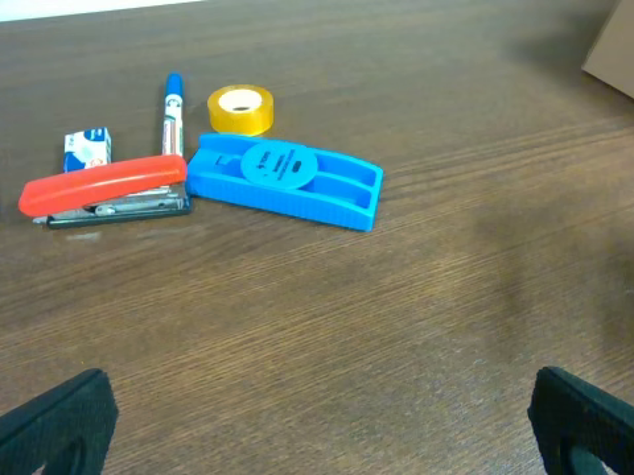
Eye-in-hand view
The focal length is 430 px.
If I'm looking through this camera, how far away is the yellow tape roll located at (241, 108), in inches? Answer in a sentence. The photo places the yellow tape roll located at (241, 108) at a depth of 14.1 in.
What's the camera's distance to the marker located at (173, 112), in inches? Answer in a sentence. The marker located at (173, 112) lies at roughly 14.1 in from the camera.
Please determine how far apart the yellow tape roll located at (241, 108) and the marker located at (173, 112) are. (Unit: inches) Answer in a sentence. The Euclidean distance from the yellow tape roll located at (241, 108) to the marker located at (173, 112) measures 2.2 in.
Camera distance of the red stapler located at (103, 189), in inches? Answer in a sentence. Looking through the camera, the red stapler located at (103, 189) is about 10.7 in away.
Range to the blue flat box located at (285, 181), in inches? Answer in a sentence. The estimated depth of the blue flat box located at (285, 181) from the camera is 11.5 in.
Estimate the real-world distance between the red stapler located at (103, 189) and pixel (56, 449). (Unit: inches) Answer in a sentence. In the real scene, the red stapler located at (103, 189) and pixel (56, 449) are separated by 8.9 in, point to point.
